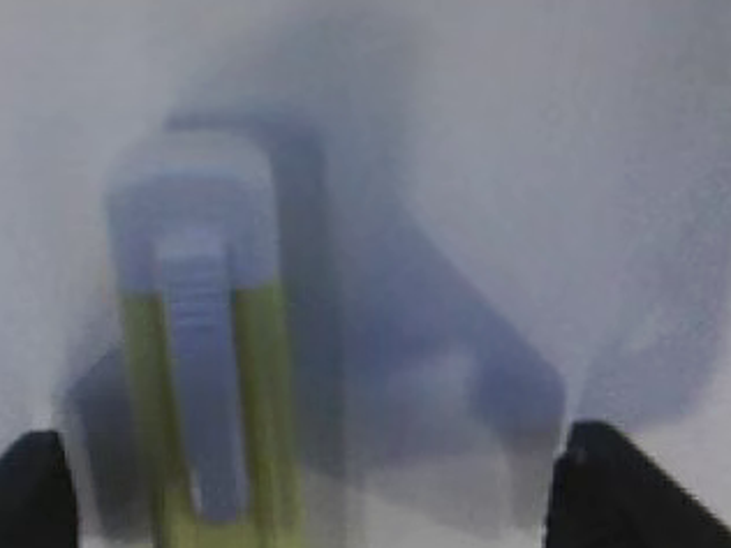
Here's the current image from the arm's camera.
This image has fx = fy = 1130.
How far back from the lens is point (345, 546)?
Roughly 12.9 cm.

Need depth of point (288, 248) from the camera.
Roughly 11.2 cm.

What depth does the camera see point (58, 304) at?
Roughly 11.4 cm.

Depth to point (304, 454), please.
Roughly 12.3 cm.

